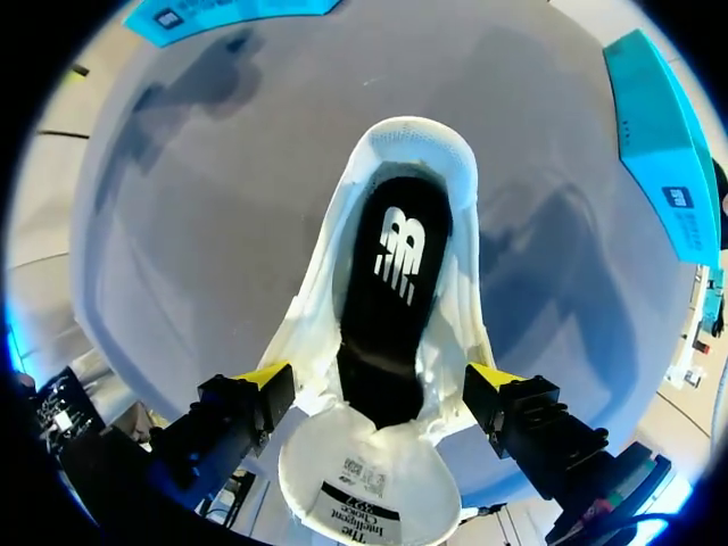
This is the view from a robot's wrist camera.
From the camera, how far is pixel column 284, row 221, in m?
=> 0.183
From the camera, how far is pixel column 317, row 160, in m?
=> 0.174
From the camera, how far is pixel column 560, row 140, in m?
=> 0.166
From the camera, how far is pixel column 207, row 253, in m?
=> 0.187
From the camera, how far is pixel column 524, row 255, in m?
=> 0.190
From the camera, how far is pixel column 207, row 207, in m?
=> 0.178
